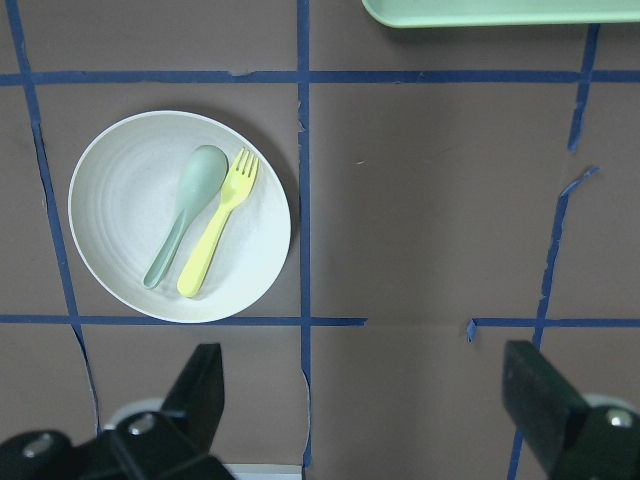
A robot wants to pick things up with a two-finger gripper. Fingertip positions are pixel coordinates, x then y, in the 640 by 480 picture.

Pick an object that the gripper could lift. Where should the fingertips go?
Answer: [[164, 196], [230, 256]]

